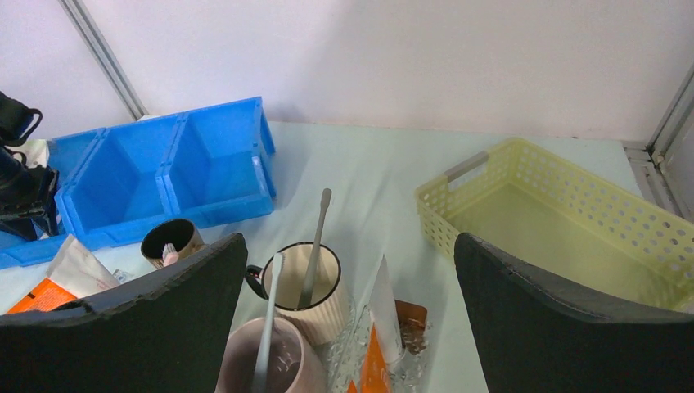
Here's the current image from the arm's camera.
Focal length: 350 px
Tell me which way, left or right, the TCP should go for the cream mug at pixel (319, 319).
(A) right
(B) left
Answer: B
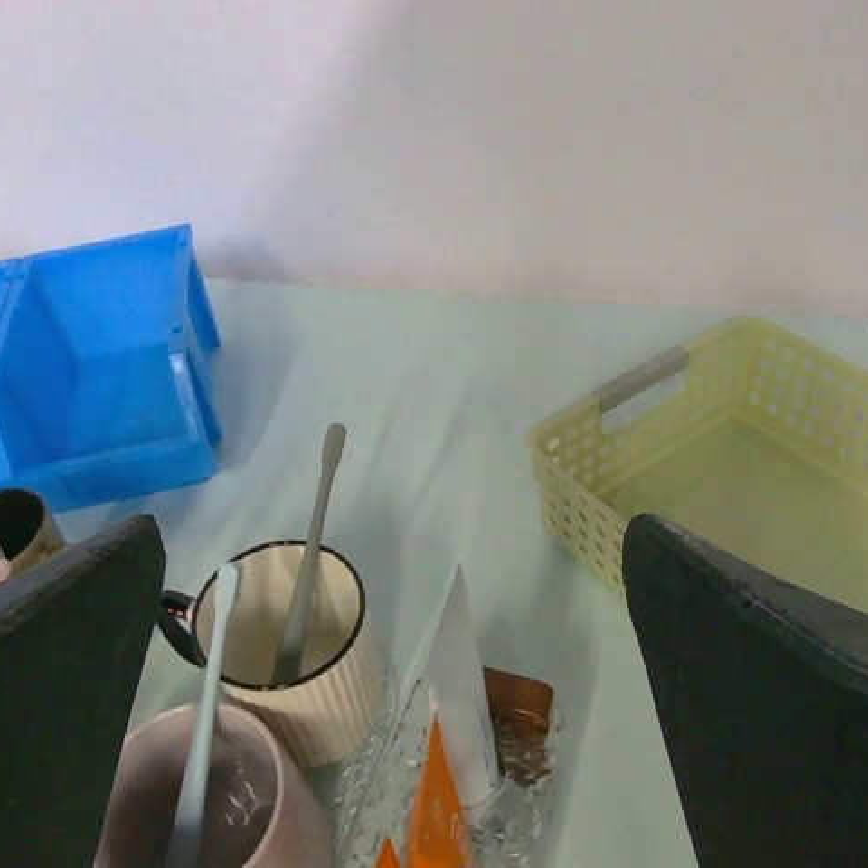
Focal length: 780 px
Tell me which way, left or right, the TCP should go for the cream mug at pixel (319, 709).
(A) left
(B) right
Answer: A
